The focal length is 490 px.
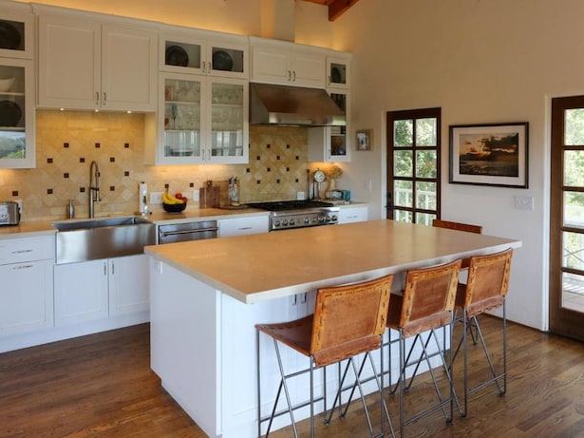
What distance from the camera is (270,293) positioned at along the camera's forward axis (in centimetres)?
217

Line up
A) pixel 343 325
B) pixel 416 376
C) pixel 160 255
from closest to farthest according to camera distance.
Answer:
pixel 343 325 → pixel 160 255 → pixel 416 376

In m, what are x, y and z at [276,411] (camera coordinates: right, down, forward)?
(-0.08, 1.07, 2.74)

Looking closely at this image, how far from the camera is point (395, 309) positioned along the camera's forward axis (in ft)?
9.35

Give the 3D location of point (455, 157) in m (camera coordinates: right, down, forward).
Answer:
(1.61, -0.61, 4.86)

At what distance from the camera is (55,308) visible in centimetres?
394

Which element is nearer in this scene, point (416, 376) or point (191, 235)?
point (416, 376)

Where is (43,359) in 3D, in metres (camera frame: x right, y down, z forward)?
(-1.87, 1.05, 3.69)

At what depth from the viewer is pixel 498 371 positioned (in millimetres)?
3503

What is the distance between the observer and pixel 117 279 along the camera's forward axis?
424 centimetres

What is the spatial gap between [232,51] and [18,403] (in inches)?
142

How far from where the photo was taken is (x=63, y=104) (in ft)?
13.3

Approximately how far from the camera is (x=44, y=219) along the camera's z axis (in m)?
4.41

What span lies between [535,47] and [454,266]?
256cm

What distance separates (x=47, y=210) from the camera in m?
4.45

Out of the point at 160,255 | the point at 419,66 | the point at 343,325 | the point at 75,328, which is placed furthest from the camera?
the point at 419,66

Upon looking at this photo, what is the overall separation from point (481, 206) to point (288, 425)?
2.91m

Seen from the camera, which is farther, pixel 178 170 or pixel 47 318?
pixel 178 170

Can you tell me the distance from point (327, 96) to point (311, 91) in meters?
0.19

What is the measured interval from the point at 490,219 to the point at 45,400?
3.90 meters

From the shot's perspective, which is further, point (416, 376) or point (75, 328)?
point (75, 328)

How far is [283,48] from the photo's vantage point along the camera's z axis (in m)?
5.37

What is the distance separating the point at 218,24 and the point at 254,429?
13.8 feet
